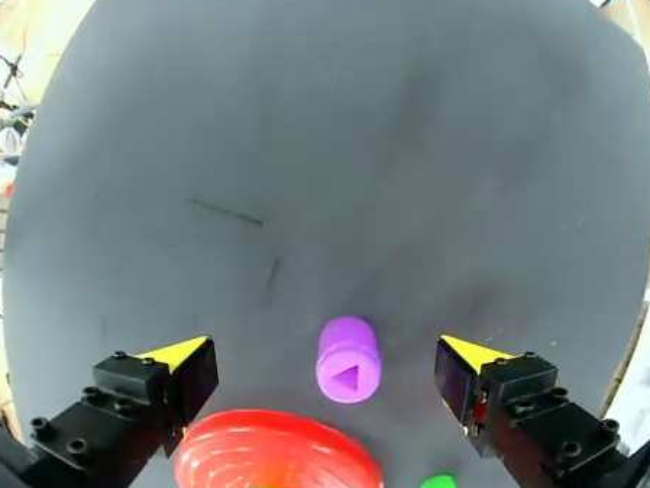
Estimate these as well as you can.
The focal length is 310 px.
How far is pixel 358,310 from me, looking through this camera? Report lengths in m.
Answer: 0.185 m
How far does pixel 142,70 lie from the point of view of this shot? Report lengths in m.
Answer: 0.195 m
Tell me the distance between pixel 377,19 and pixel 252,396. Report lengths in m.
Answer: 0.285 m
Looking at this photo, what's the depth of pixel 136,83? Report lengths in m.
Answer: 0.196 m
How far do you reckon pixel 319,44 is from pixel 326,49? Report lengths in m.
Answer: 0.008 m
